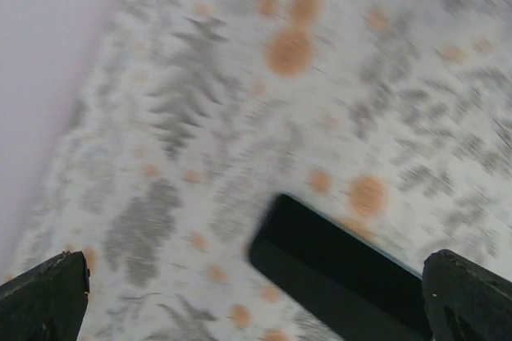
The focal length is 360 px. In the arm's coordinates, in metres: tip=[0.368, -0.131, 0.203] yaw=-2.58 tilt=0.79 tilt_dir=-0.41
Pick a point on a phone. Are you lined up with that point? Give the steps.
Phone: at (351, 285)
Going straight down, the gripper lands at: (386, 231)
Error right in the image ≈ -0.026 m
Error up in the image ≈ -0.038 m
Image right, in the arm's axes = (cos(yaw), sin(yaw)) = (cos(-2.58), sin(-2.58)) = (-0.846, -0.533)
Image up, in the arm's axes = (-sin(yaw), cos(yaw)) = (0.533, -0.846)
Move = error right × image right + error up × image up = -0.026 × (-0.846, -0.533) + (-0.038) × (0.533, -0.846) = (0.002, 0.046) m
New position = tip + move = (0.368, -0.131) + (0.002, 0.046) = (0.370, -0.085) m
Length of the move = √(0.002² + 0.046²) = 0.046 m
Lined up (within 0.02 m)? 0.046 ≥ 0.02, so no
